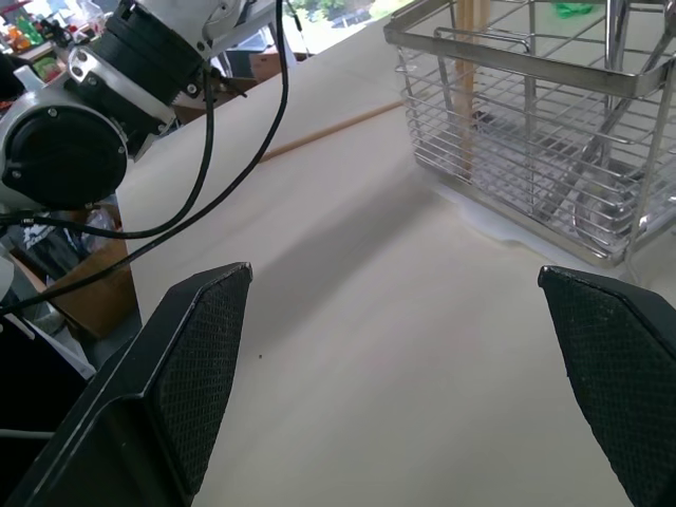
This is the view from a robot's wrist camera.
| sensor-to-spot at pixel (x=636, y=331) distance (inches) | 2.7 |
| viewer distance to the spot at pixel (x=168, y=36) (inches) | 9.9 |
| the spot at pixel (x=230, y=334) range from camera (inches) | 3.5 |
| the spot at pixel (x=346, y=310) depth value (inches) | 12.3 |
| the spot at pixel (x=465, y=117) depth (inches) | 11.3 |
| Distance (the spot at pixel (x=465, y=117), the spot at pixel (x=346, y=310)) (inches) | 6.3 |
